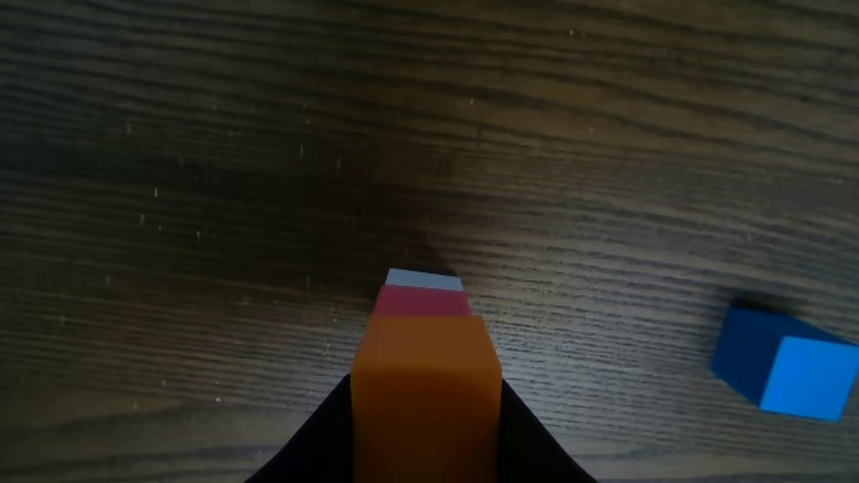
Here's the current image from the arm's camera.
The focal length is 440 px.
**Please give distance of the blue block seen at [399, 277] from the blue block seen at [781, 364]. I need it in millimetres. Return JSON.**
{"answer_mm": 124}

